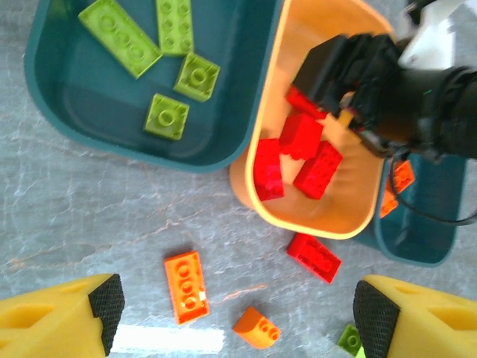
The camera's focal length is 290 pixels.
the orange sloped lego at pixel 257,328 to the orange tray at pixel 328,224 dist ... 13.2 cm.
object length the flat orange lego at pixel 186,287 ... 6.7 cm.
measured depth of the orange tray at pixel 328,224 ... 32.2 cm.
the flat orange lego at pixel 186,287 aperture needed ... 3.4 cm.
